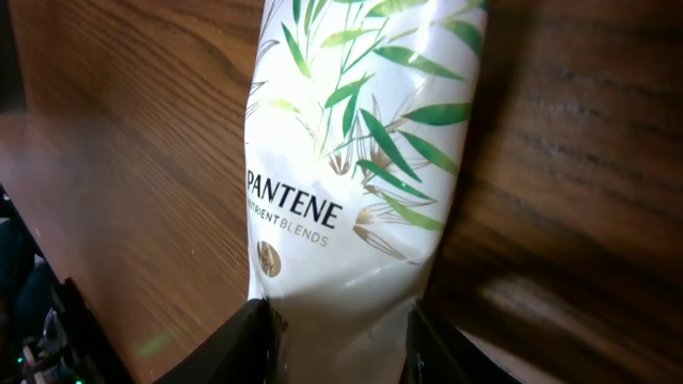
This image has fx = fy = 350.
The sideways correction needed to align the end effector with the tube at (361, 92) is 0.5 cm to the right.
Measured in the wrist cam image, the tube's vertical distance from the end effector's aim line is 6.0 cm up.
